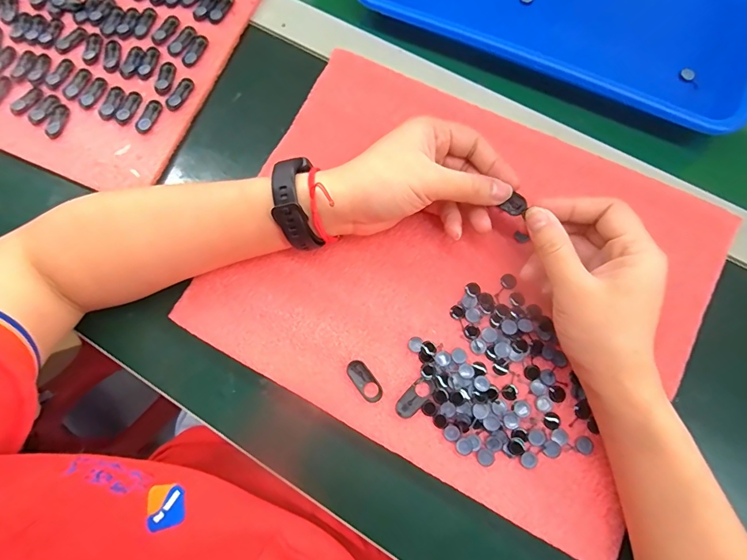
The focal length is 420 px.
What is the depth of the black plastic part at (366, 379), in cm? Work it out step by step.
Edge pixels: (351, 361), (378, 401)
Real size: about 3.4 cm
Apparent size = sqrt((378 - 351)^2 + (401 - 361)^2) = 48 px
Depth = focal length * real size / apparent size = 420 * 3.4 / 48 = 29.8 cm
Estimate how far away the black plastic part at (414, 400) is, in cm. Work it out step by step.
Edge pixels: (427, 382), (399, 416)
Real size: about 3.0 cm
Apparent size = sqrt((427 - 399)^2 + (416 - 382)^2) = 44 px
Depth = focal length * real size / apparent size = 420 * 3.0 / 44 = 28.6 cm
